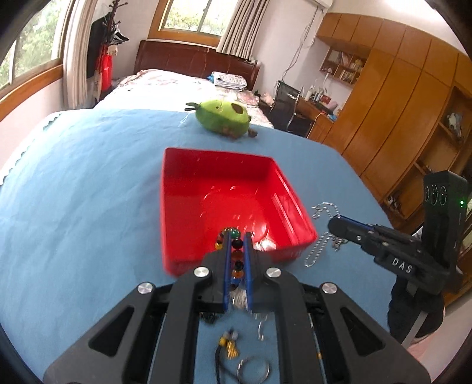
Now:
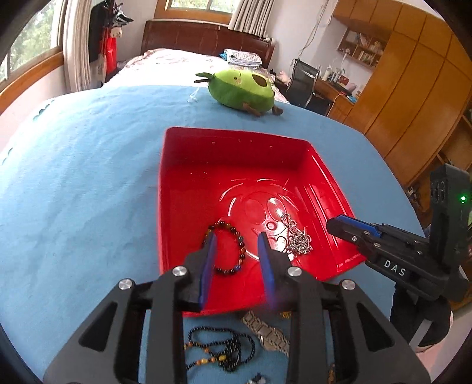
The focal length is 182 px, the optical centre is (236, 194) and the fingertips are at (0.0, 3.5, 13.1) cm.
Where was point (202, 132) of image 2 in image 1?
[191, 152]
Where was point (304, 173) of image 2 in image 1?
[269, 183]
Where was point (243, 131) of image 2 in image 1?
[220, 151]
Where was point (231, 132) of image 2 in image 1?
[212, 152]
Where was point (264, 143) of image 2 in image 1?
[236, 160]
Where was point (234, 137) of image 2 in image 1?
[215, 155]
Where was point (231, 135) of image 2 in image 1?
[212, 154]
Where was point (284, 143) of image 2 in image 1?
[254, 160]
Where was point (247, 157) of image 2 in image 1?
[224, 171]
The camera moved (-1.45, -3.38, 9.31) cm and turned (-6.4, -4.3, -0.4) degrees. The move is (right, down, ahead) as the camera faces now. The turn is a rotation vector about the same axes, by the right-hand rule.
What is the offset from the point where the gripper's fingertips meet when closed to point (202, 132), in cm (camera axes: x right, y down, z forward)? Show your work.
Same point in image 1: (191, 152)
Lens distortion: small
With the camera's turn undone = (191, 152) rotated by (6.4, 4.3, 0.4) degrees = (204, 130)
Parallax in x = 204 − 202 = 2 px, too small to triangulate
Depth by eye ≈ 24.9 cm
Right of the camera ≈ -4.9 cm
Down from the camera ≈ -8.9 cm
From the fingertips = (right, down, depth) − fingertips = (-4.9, -8.9, 24.9) − (0.0, 3.5, 13.1) = (-4.9, -12.4, 11.8) cm
Between the fingers? no
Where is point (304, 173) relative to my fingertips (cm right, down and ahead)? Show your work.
Same point in image 1: (269, 183)
Lens distortion: too large to triangulate
Depth by eye ≈ 31.3 cm
Right of the camera ≈ 12.4 cm
Down from the camera ≈ -3.8 cm
From the fingertips = (right, down, depth) − fingertips = (12.4, -3.8, 31.3) − (0.0, 3.5, 13.1) = (12.4, -7.3, 18.2) cm
Between the fingers? no
